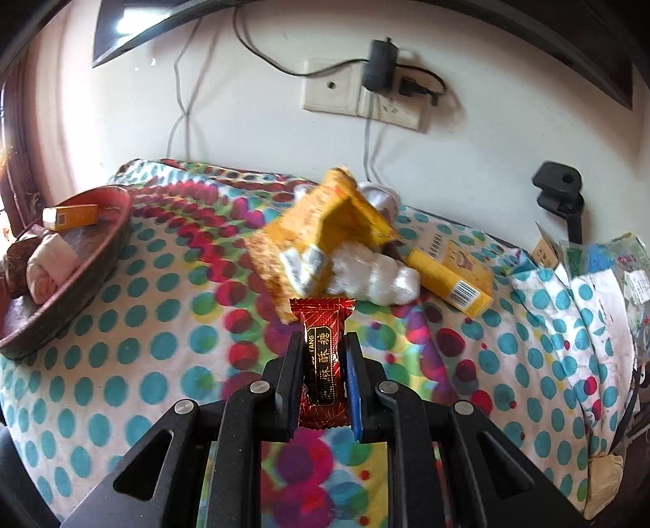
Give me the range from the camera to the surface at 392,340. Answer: Looks like 18.2 centimeters.
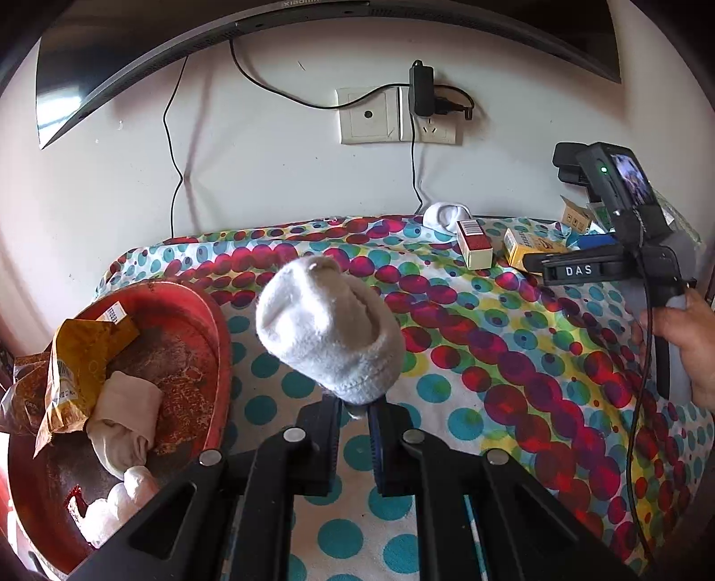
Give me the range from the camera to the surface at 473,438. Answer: Looks like 15.1 centimeters.
